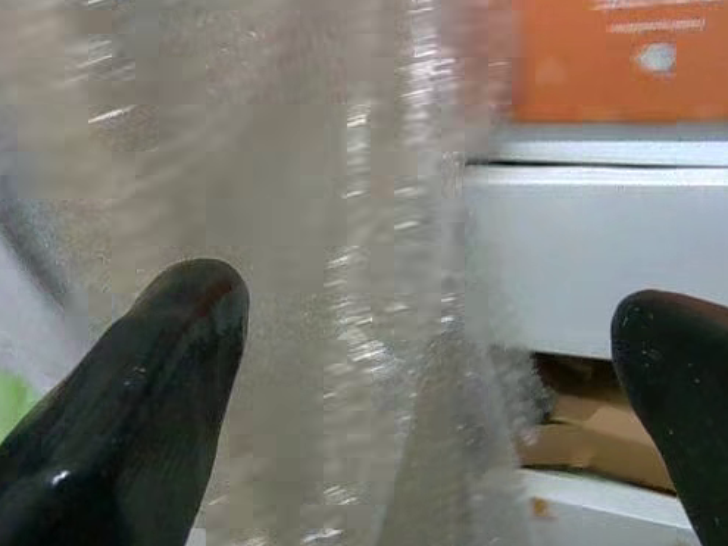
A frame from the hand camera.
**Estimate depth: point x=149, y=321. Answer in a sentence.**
Measured from the camera, point x=149, y=321 is 7.6 centimeters away.

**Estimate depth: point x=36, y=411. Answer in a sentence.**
Measured from the camera, point x=36, y=411 is 6.4 centimeters away.

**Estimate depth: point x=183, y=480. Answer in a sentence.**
Measured from the camera, point x=183, y=480 is 7.6 centimeters away.

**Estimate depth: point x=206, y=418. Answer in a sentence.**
Measured from the camera, point x=206, y=418 is 8.4 centimeters away.

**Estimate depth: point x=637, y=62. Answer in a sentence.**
Measured from the camera, point x=637, y=62 is 33.5 centimeters away.

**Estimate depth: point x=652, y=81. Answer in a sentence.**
Measured from the camera, point x=652, y=81 is 33.8 centimeters away.

